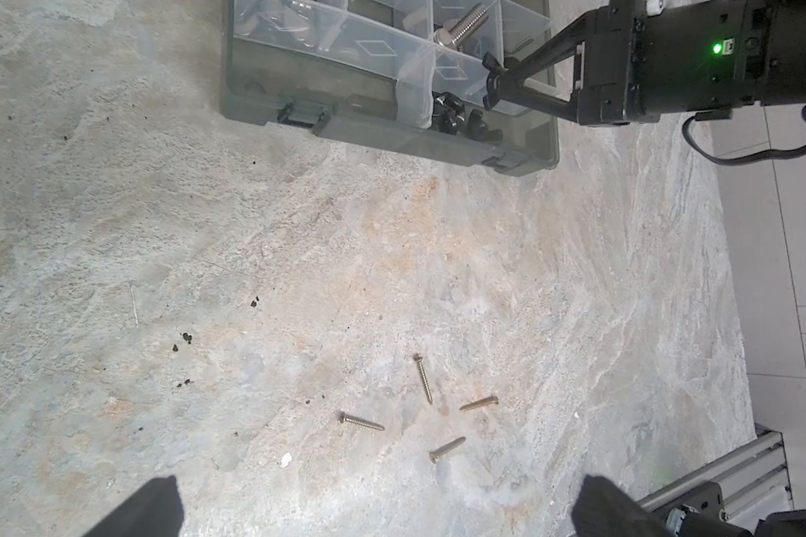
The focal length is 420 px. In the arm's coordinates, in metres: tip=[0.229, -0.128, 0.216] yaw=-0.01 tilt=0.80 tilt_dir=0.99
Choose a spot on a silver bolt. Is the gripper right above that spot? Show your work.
Silver bolt: pixel (477, 21)
Where the gripper would land: (213, 397)
Error right in the picture ~ 0.196 m
Error up in the picture ~ 0.295 m
Picture right, in the arm's axes = (cos(yaw), sin(yaw)) = (cos(-0.01), sin(-0.01)) = (1.000, -0.010)
Picture up, in the arm's axes = (-sin(yaw), cos(yaw)) = (0.010, 1.000)
Move = error right * picture right + error up * picture up = 0.196 * (1.000, -0.010) + 0.295 * (0.010, 1.000) = (0.199, 0.293) m
Goal = tip + move = (0.229, -0.128) + (0.199, 0.293) = (0.428, 0.165) m
Distance to move = sqrt(0.199**2 + 0.293**2) = 0.354 m
Lined up (within 0.02 m)? 0.354 >= 0.02, so no
